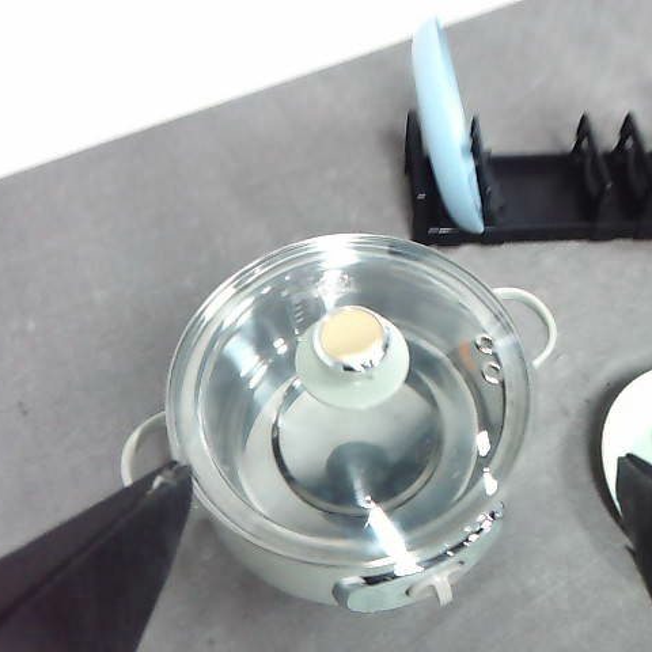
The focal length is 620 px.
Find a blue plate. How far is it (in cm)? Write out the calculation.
Pixel: (446, 141)
Endpoints: (419, 28), (469, 231)
Span in the image = √((469 - 419)² + (231 - 28)²) = 209 px
True span ≈ 17.9 cm
Depth = focal length × true span / span in the image = 620 × 17.9 / 209 = 53.1 cm
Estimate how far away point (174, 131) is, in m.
0.73
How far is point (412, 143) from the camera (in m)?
0.64
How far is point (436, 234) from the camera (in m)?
0.64
